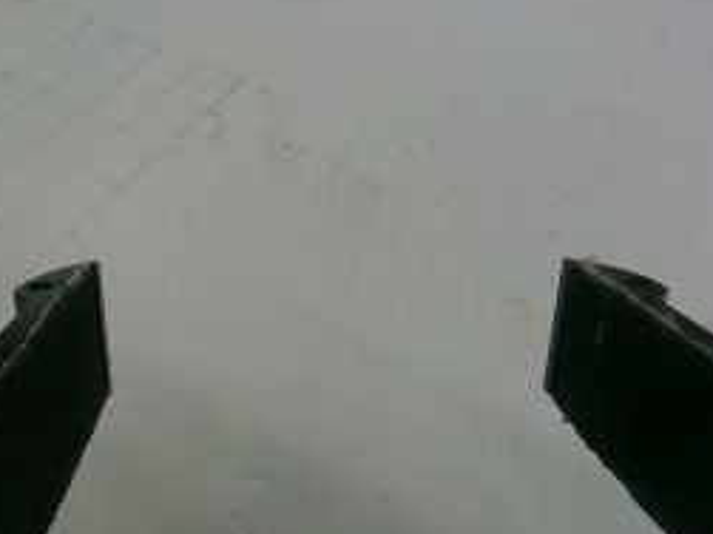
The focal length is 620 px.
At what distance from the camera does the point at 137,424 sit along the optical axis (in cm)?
14.4

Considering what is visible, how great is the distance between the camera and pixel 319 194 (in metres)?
0.202

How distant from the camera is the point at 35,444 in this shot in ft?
0.229

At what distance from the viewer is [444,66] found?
0.842 ft

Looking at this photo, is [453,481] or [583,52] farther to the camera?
[583,52]

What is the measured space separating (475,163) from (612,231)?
4.8 cm

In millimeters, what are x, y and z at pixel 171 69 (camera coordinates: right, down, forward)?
(-73, -78, 237)

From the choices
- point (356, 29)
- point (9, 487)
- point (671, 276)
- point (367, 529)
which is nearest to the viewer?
point (9, 487)

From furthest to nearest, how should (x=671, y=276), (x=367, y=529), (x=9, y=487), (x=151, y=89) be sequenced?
(x=151, y=89) → (x=671, y=276) → (x=367, y=529) → (x=9, y=487)

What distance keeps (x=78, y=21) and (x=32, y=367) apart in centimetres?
23.0

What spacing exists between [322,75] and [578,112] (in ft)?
0.319

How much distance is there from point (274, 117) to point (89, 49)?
0.284 feet

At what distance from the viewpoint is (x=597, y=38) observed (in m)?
0.283

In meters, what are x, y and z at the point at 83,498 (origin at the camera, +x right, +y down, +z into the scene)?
(-0.062, 0.053, 0.132)

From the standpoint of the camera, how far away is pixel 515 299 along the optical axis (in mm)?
185

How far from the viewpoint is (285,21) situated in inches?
10.49

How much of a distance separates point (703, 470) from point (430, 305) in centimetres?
10.6

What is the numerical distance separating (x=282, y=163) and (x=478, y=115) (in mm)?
78

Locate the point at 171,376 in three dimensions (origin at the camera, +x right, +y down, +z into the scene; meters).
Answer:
(-0.048, 0.028, 0.154)

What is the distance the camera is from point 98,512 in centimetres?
13.0

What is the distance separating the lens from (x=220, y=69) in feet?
0.784

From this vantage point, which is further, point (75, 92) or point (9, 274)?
point (75, 92)

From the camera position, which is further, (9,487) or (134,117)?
(134,117)
